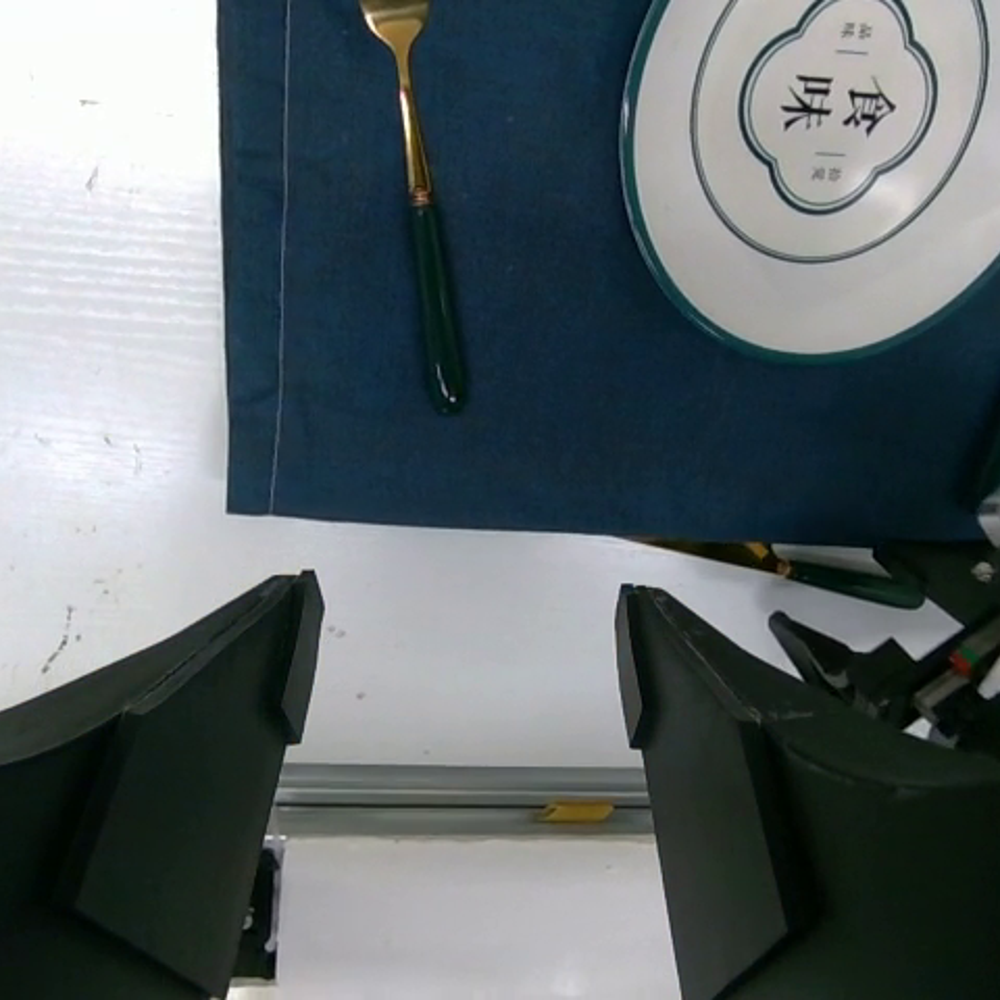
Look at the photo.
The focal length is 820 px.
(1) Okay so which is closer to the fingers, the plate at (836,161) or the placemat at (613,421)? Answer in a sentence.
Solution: Comparing the plate with the placemat, the fingertips are nearer to the placemat.
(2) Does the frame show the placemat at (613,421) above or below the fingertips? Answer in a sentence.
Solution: In the frame, the placemat at (613,421) is above the fingertips.
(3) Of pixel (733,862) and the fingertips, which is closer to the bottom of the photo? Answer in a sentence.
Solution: Pixel (733,862) is nearer the bottom of the photo than the fingertips.
